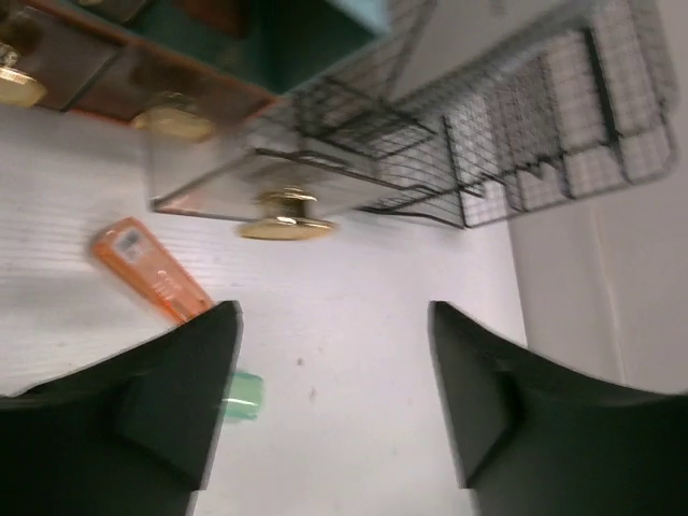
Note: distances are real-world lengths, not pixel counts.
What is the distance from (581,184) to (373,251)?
50.0 cm

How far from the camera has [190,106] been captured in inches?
8.57

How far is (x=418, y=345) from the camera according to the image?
0.451 meters

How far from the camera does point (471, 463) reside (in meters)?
0.102

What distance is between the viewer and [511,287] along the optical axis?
735mm

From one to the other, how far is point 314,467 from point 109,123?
0.260 m

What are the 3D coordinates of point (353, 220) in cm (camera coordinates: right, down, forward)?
(0.6, -4.1, 39.7)

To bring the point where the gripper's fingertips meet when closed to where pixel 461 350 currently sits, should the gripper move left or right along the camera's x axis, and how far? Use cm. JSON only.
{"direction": "right", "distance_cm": 3.6}

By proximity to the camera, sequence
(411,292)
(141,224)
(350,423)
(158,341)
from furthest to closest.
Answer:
1. (411,292)
2. (350,423)
3. (141,224)
4. (158,341)

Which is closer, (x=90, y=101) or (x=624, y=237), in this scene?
(x=90, y=101)

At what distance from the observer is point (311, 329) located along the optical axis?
12.89 inches

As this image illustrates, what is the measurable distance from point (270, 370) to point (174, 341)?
19.3 cm

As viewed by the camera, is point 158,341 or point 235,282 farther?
point 235,282

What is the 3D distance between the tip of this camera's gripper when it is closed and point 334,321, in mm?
204

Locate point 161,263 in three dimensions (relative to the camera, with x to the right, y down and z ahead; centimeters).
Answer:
(-10.1, 0.0, 22.8)

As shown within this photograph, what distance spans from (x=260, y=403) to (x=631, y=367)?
64.3 centimetres

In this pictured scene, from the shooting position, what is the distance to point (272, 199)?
163mm

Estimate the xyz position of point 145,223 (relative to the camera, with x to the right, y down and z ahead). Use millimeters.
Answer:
(-115, -23, 238)

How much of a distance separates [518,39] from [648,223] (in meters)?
0.522

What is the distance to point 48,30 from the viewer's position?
153mm

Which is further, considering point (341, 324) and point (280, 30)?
point (341, 324)

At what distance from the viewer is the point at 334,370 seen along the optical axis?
1.116 feet

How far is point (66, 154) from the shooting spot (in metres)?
0.212

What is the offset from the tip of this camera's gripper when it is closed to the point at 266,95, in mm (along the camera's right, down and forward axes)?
(-36, -105, 70)

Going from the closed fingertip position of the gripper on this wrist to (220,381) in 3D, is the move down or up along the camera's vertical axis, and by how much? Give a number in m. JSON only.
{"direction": "down", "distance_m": 0.021}

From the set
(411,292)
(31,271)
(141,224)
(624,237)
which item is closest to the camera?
(31,271)

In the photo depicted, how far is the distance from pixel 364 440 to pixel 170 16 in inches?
12.64
